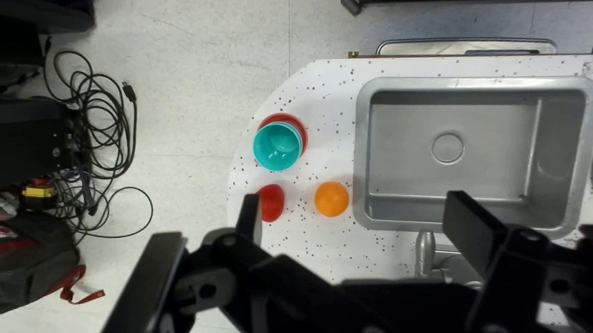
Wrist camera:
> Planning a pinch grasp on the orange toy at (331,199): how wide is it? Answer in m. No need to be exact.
Roughly 0.04 m
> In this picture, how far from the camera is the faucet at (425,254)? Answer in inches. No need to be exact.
Roughly 15 in
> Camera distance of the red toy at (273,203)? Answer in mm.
Roughly 415 mm
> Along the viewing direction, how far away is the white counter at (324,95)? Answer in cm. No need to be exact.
Roughly 40 cm
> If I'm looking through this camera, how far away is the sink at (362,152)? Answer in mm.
Roughly 409 mm
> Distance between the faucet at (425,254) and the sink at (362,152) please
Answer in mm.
Roughly 133 mm
